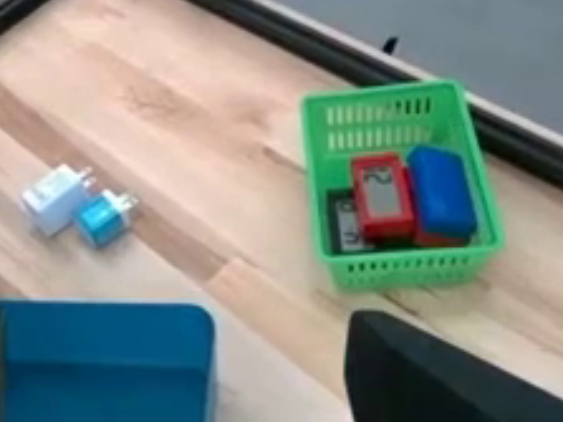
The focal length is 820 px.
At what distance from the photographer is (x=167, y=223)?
2.105 ft

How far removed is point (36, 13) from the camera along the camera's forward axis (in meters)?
0.820

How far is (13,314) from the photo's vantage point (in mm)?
531

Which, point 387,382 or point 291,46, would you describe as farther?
point 291,46

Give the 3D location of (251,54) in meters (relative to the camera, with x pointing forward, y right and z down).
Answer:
(0.753, -0.030, -0.142)

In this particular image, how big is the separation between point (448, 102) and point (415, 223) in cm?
10.4

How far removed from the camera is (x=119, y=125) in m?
0.713

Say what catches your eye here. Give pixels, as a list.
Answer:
- green mesh basket [400, 185]

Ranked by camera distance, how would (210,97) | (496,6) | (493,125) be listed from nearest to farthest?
(493,125), (210,97), (496,6)

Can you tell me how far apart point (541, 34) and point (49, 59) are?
5.028ft

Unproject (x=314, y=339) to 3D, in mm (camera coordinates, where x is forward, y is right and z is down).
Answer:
(574, 19, 87)

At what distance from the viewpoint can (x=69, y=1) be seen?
82.7 centimetres

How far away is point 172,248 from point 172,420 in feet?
0.461

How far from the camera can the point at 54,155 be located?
0.694 meters

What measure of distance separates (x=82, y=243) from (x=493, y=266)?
0.980 ft

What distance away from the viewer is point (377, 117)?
0.649 m

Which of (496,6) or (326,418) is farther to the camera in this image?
(496,6)

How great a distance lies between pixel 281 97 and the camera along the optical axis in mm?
716
